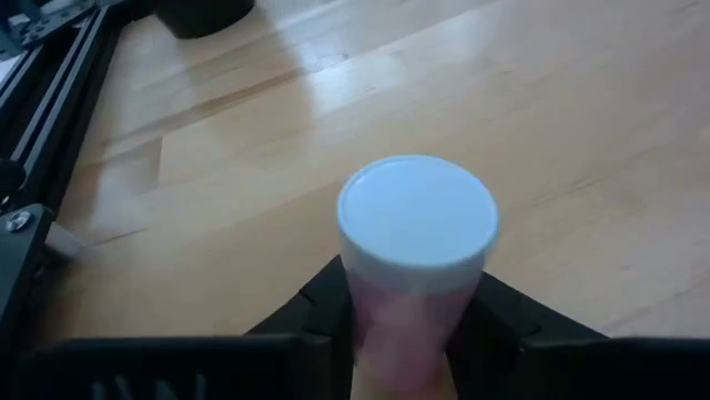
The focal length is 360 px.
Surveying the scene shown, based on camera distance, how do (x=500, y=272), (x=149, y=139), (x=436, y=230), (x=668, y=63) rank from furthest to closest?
(x=149, y=139)
(x=668, y=63)
(x=500, y=272)
(x=436, y=230)

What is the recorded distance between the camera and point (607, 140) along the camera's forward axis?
13.9 centimetres

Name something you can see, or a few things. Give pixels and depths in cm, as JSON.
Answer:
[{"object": "white cap", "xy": [416, 217], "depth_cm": 6.2}]

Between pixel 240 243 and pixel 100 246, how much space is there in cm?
7.7

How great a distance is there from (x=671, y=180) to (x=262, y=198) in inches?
6.22

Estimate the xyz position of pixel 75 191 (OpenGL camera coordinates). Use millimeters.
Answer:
(-162, 7, -204)

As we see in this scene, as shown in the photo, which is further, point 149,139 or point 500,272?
point 149,139

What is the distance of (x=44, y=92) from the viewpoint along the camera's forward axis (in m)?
0.283

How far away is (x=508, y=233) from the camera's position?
0.410 ft

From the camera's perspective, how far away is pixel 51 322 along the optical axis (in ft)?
0.487

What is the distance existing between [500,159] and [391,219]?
10.1cm

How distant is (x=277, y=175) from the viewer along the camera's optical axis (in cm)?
17.2

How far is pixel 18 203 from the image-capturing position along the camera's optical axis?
0.582 feet

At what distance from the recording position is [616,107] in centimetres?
14.9

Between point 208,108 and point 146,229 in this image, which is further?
point 208,108

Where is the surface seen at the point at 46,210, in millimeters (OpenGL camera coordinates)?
(-140, -3, -159)

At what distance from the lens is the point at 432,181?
67 millimetres

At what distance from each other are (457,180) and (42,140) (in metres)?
0.253
